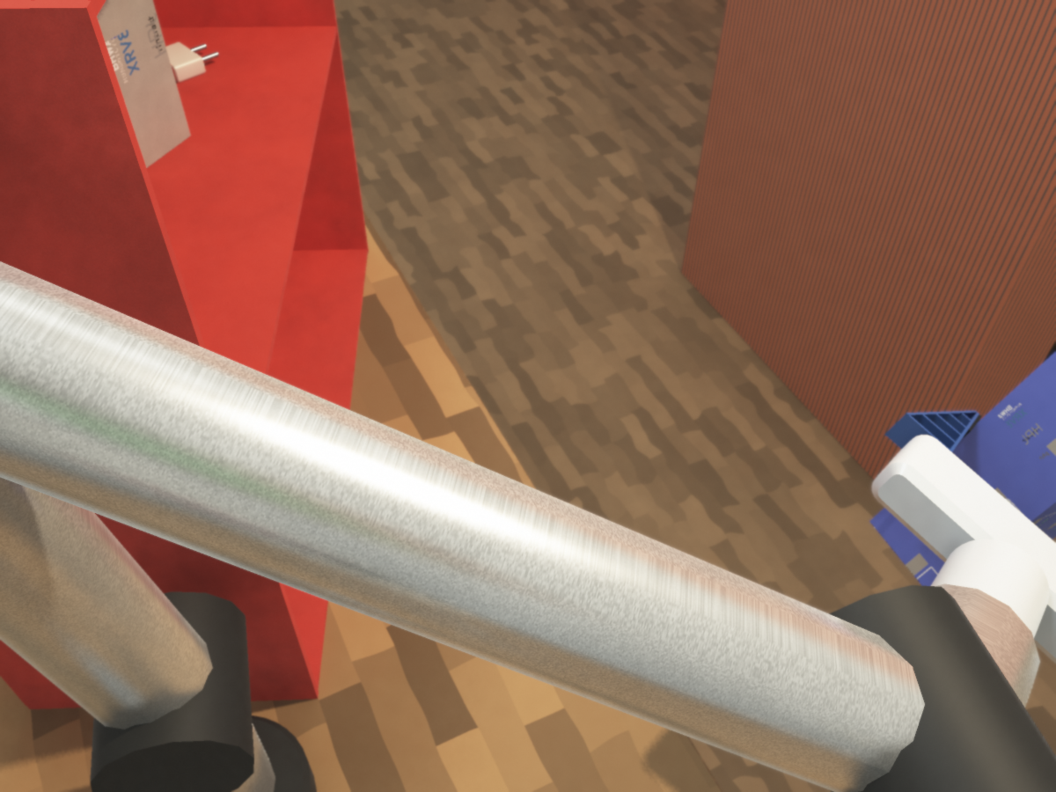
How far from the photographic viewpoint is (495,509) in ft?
0.978

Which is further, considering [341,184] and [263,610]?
[341,184]

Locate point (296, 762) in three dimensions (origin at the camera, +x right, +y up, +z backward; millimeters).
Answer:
(-148, -235, -604)

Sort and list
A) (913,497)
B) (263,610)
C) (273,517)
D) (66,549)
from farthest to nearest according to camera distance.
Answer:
(263,610) → (913,497) → (66,549) → (273,517)

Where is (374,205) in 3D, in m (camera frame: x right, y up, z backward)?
(-0.414, 0.513, -2.543)

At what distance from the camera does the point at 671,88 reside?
298.9cm

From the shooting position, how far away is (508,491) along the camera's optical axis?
12.07 inches

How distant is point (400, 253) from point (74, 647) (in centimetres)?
206.9

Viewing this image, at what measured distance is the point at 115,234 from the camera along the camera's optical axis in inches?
14.64

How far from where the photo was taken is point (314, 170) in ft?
3.075

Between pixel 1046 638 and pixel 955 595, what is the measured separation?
96mm

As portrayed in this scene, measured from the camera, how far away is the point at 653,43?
10.477 feet

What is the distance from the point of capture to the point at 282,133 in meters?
0.712

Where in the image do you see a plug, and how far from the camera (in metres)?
(187, 61), 0.757 metres

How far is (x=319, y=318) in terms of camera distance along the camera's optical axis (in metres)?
0.936

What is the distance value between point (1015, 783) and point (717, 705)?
10.1 cm

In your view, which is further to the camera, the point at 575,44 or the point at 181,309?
the point at 575,44

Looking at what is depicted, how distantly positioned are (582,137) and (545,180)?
250 mm
